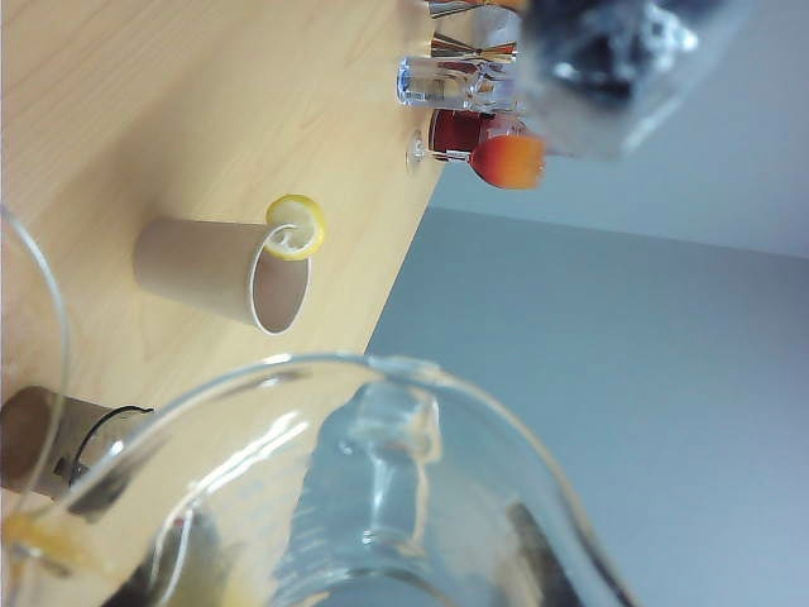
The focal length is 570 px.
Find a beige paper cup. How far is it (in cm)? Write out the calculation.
Location: (211, 266)
Opposite edges: (141, 234), (305, 293)
Apparent size = √((305 − 141)² + (293 − 234)²) = 174 px
Actual size ≈ 11.1 cm
Distance from the camera = focal length × actual size ÷ apparent size = 570 × 11.1 ÷ 174 = 36.4 cm
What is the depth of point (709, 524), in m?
1.644
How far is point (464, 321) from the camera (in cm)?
221.8
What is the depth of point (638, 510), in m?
1.686
